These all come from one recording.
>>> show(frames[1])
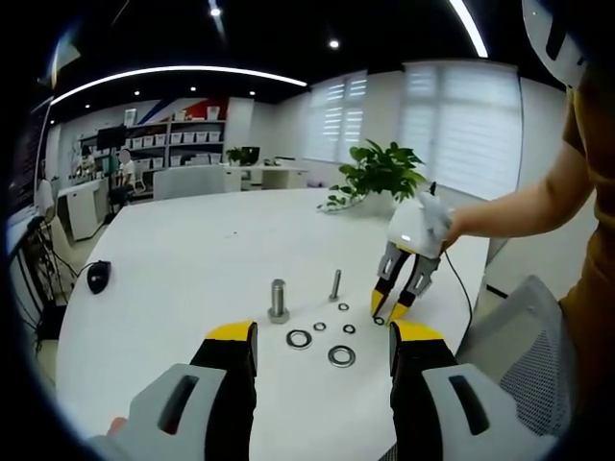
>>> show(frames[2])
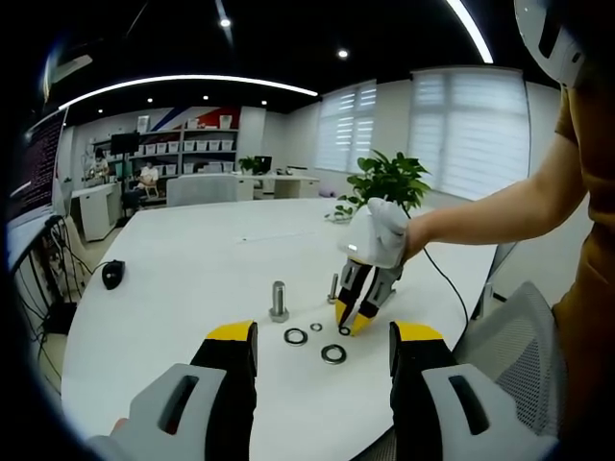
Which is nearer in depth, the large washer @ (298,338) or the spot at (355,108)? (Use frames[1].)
The large washer @ (298,338) is closest.

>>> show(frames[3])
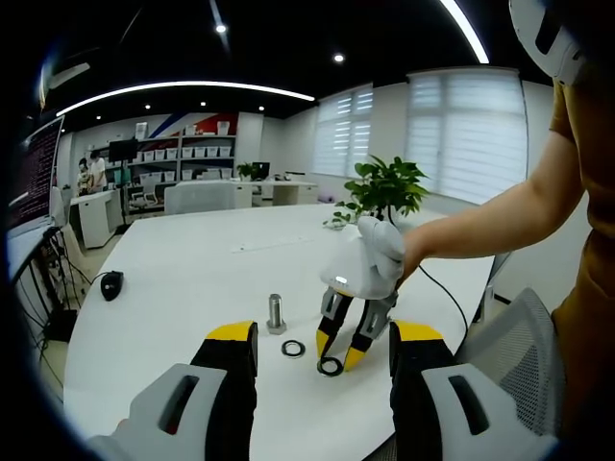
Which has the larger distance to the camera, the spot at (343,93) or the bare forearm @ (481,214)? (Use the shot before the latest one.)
The spot at (343,93), it's more distant.

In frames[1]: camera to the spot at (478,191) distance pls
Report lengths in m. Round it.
1.7 m from the camera.

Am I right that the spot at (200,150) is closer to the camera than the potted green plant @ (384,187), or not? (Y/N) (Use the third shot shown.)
N

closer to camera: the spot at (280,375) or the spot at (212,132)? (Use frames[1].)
The spot at (280,375) sits closer.

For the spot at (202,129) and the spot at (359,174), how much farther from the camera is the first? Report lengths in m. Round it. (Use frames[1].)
2.3 m more distance.

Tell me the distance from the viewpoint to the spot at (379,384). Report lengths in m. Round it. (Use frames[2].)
About 0.2 m.

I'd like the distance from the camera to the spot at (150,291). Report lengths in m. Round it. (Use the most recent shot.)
0.3 m.

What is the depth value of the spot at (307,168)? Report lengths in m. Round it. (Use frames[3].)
Close to 4.2 m.

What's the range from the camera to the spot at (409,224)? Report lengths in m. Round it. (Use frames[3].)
Estimated at 1.1 m.

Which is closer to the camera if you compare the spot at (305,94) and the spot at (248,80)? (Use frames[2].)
The spot at (248,80), by the look of it.

